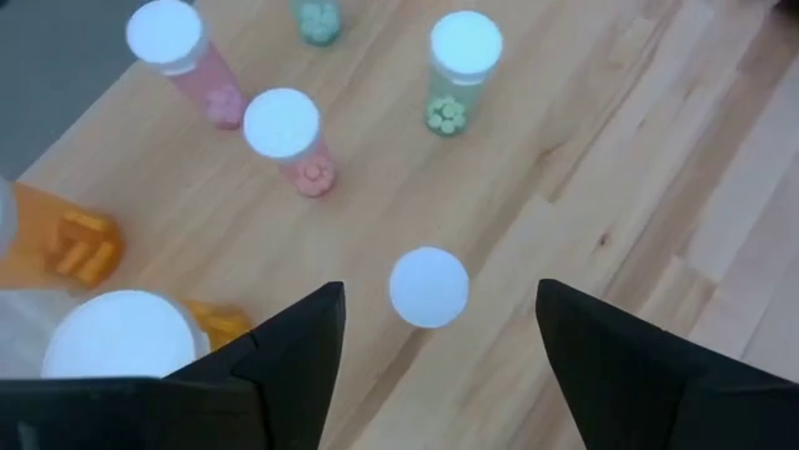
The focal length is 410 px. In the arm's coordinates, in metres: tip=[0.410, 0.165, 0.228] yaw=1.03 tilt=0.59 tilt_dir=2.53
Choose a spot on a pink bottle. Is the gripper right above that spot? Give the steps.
Pink bottle: pixel (430, 286)
Going straight down, the gripper lands at: (432, 303)
Error right in the image ≈ -0.001 m
Error up in the image ≈ 0.005 m
Image right, in the arm's axes = (cos(yaw), sin(yaw)) = (cos(1.03), sin(1.03)) = (0.515, 0.857)
Image up, in the arm's axes = (-sin(yaw), cos(yaw)) = (-0.857, 0.515)
Move = error right × image right + error up × image up = -0.001 × (0.515, 0.857) + 0.005 × (-0.857, 0.515) = (-0.005, 0.002) m
Goal = tip + move = (0.410, 0.165) + (-0.005, 0.002) = (0.405, 0.167) m
Length of the move = √((-0.005)² + 0.002²) = 0.005 m
Lined up (within 0.02 m)? 0.005 < 0.02, so yes
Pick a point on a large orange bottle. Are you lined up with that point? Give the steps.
Large orange bottle: pixel (119, 331)
Going straight down, the gripper lands at: (432, 303)
Error right in the image ≈ -0.095 m
Error up in the image ≈ -0.009 m
Image right, in the arm's axes = (cos(yaw), sin(yaw)) = (cos(1.03), sin(1.03)) = (0.515, 0.857)
Image up, in the arm's axes = (-sin(yaw), cos(yaw)) = (-0.857, 0.515)
Move = error right × image right + error up × image up = -0.095 × (0.515, 0.857) + (-0.009) × (-0.857, 0.515) = (-0.041, -0.086) m
Goal = tip + move = (0.410, 0.165) + (-0.041, -0.086) = (0.369, 0.079) m
Length of the move = √((-0.041)² + (-0.086)²) = 0.095 m
Lined up (within 0.02 m)? 0.095 ≥ 0.02, so no
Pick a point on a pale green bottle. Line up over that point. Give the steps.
Pale green bottle: pixel (465, 45)
Going straight down, the gripper lands at: (432, 303)
Error right in the image ≈ 0.012 m
Error up in the image ≈ 0.092 m
Image right, in the arm's axes = (cos(yaw), sin(yaw)) = (cos(1.03), sin(1.03)) = (0.515, 0.857)
Image up, in the arm's axes = (-sin(yaw), cos(yaw)) = (-0.857, 0.515)
Move = error right × image right + error up × image up = 0.012 × (0.515, 0.857) + 0.092 × (-0.857, 0.515) = (-0.073, 0.058) m
Goal = tip + move = (0.410, 0.165) + (-0.073, 0.058) = (0.337, 0.223) m
Length of the move = √((-0.073)² + 0.058²) = 0.093 m
Lined up already (within 0.02 m)? 0.093 ≥ 0.02, so no
